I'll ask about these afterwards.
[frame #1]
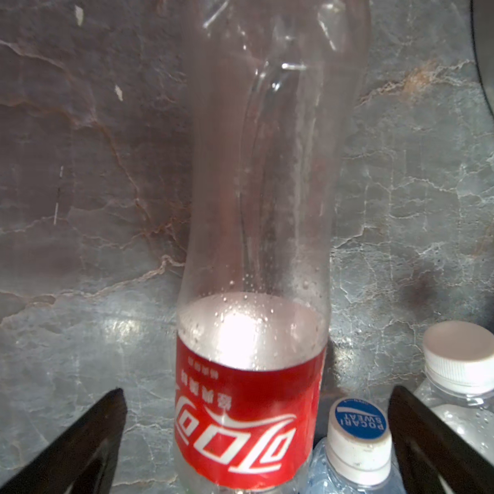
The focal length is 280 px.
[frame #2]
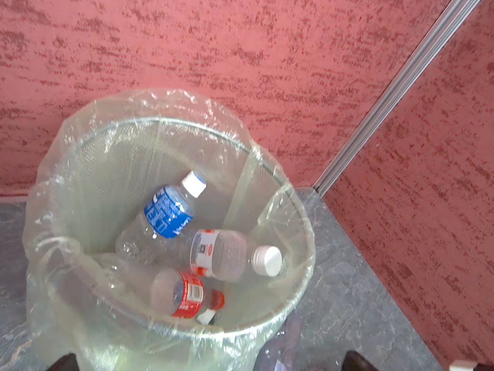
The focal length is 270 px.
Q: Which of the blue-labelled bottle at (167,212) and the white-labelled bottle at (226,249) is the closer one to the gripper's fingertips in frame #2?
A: white-labelled bottle
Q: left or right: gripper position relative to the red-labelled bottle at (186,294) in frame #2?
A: right
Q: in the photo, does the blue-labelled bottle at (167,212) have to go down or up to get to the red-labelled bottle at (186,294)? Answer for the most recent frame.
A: down
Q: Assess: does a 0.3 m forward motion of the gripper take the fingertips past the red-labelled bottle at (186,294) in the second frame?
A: yes
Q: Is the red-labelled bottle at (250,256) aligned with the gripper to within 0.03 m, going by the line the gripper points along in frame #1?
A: yes
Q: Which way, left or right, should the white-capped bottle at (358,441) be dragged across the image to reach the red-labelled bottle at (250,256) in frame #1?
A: left
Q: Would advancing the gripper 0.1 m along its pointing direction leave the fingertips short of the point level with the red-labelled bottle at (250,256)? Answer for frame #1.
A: no
